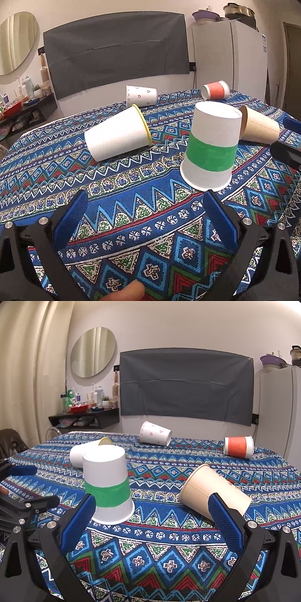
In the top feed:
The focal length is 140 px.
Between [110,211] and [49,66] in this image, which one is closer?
[110,211]

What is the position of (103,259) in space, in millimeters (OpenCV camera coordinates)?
(-43, 103, 100)

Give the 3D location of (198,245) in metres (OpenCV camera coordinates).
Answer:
(0.046, 0.088, 0.107)

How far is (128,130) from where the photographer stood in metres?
0.192

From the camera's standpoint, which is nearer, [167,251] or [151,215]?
[167,251]

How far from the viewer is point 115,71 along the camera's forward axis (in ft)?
3.033

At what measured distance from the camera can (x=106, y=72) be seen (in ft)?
2.979

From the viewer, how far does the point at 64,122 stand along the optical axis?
40.3 cm

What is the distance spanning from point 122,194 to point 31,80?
1.179m

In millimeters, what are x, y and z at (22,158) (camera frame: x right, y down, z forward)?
(-319, 21, 250)

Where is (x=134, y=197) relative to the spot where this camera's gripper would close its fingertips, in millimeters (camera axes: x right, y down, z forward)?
(-13, 21, 31)

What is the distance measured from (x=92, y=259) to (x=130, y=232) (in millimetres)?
50

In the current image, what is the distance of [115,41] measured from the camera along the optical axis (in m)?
0.795

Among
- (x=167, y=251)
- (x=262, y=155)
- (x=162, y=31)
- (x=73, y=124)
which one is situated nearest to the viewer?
(x=167, y=251)

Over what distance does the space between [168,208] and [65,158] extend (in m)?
0.210

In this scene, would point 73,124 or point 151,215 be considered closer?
point 151,215

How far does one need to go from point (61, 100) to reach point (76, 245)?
1.106 meters

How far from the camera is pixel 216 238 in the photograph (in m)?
0.109

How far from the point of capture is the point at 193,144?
14.7cm

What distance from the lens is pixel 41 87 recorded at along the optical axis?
0.768 m

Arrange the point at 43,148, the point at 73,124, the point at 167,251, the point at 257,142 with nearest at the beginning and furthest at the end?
the point at 167,251 < the point at 257,142 < the point at 43,148 < the point at 73,124

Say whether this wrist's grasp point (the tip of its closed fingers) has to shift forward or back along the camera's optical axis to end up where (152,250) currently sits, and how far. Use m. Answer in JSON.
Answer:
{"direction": "back", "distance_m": 0.022}

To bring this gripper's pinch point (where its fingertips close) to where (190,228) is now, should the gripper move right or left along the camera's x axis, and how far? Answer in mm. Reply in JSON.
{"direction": "right", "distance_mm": 46}

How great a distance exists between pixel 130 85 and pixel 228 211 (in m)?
1.113

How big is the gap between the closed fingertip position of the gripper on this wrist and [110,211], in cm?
5.4

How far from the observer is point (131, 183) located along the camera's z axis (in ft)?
0.586

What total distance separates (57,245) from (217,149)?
0.490ft
